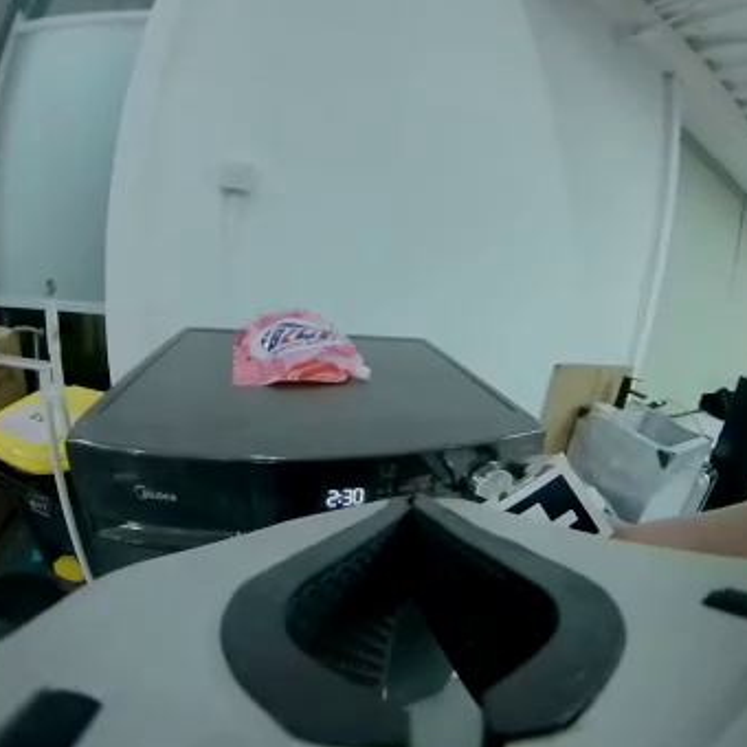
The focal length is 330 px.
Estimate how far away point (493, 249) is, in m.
1.229
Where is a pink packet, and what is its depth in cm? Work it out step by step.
Location: (297, 348)
Edge pixels: (233, 349), (353, 346)
Apparent span = sqrt((353 - 233)^2 + (349 - 346)^2) = 120 px
True span: about 21.9 cm
Depth = focal length * true span / apparent span = 330 * 21.9 / 120 = 60.2 cm
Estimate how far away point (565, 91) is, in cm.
115.9
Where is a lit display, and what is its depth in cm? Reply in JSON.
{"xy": [343, 497], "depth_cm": 35.0}
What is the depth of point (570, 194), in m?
1.288
